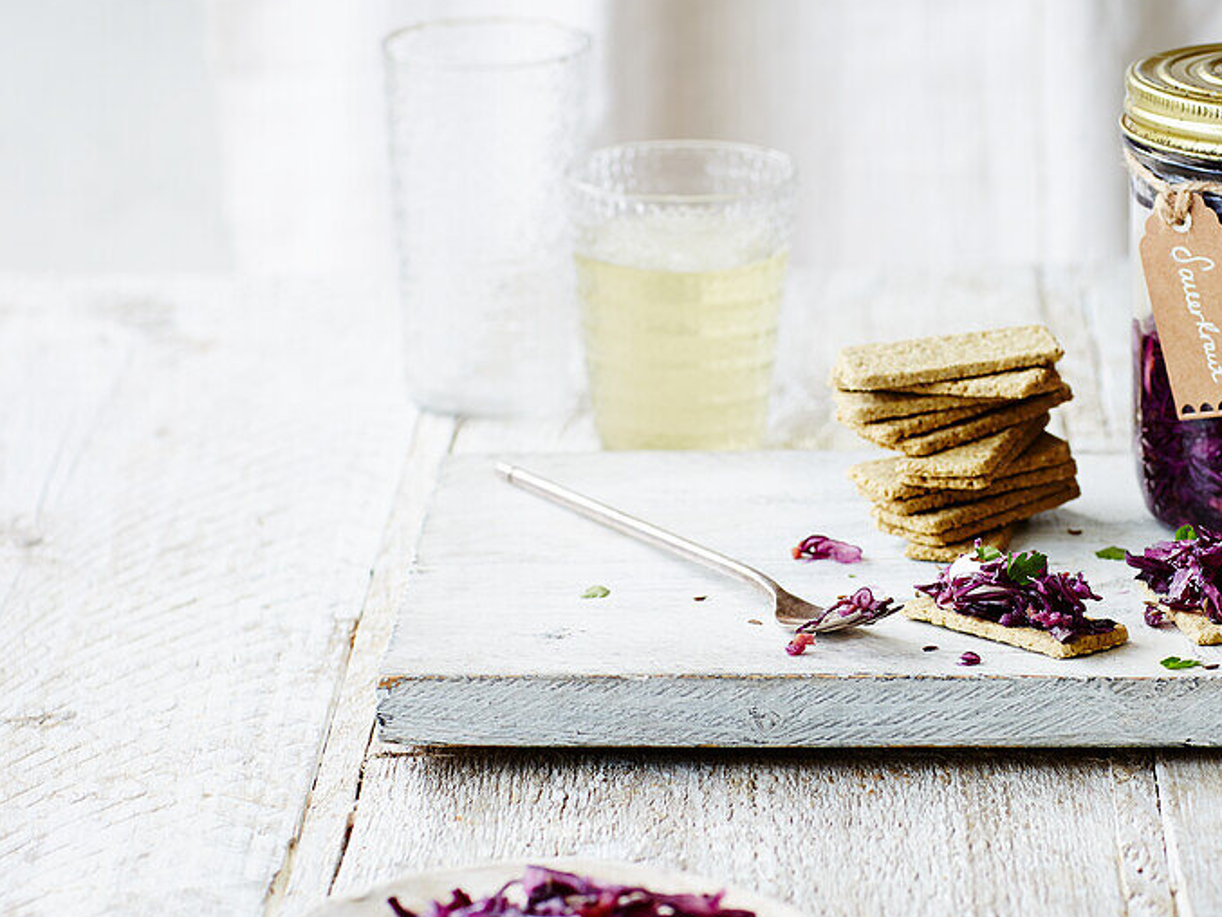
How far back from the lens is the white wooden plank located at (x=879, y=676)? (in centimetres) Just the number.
100.2
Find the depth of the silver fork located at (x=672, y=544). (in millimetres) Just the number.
1096
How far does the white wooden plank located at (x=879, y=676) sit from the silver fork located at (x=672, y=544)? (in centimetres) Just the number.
12.3
